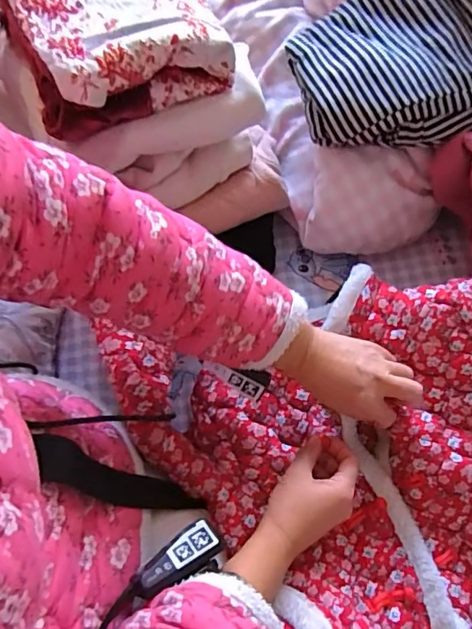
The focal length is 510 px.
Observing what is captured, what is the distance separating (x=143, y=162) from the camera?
1.983 feet

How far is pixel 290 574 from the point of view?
1.411ft

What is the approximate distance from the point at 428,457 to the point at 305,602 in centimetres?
19.1

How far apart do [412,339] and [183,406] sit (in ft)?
0.939

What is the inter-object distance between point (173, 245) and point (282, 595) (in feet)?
1.004

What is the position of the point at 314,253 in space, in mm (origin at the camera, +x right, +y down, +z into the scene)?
(120, -74, 706)

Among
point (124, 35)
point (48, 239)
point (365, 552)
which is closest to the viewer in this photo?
point (48, 239)

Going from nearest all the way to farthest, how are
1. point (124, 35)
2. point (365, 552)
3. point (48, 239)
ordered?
point (48, 239), point (365, 552), point (124, 35)

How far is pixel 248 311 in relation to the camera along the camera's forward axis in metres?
0.429

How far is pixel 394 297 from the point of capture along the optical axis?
1.815 feet

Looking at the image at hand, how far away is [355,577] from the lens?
1.509ft

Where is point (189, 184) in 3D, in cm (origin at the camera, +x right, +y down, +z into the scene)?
(-4.2, -14.4, 65.8)

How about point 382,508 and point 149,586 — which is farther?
point 382,508

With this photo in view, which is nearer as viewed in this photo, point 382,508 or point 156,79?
point 382,508

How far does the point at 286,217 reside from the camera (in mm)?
718

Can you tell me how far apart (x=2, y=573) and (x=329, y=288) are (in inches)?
21.00

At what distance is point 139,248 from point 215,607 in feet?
0.854

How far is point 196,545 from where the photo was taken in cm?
39.2

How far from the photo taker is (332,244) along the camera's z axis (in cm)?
68.0

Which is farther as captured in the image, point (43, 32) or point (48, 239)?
point (43, 32)

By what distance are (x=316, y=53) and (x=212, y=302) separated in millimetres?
414

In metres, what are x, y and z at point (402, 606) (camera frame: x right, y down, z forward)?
(0.167, 0.294, 0.444)

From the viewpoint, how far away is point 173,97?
22.65 inches
